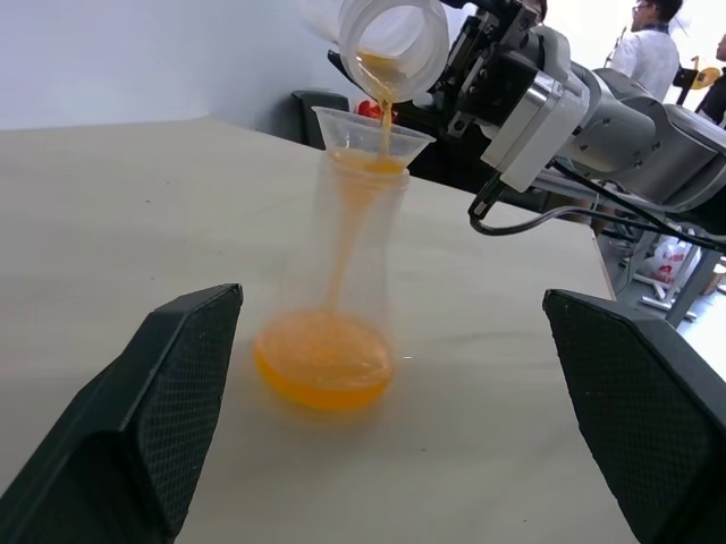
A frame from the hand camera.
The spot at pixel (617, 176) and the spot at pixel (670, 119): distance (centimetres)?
4.4cm
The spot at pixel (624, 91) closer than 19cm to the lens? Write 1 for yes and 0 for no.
0
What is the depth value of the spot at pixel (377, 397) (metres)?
0.285m
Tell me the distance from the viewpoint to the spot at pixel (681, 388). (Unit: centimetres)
6.2cm
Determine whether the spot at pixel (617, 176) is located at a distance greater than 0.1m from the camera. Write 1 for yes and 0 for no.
1
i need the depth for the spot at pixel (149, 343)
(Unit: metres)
0.068m
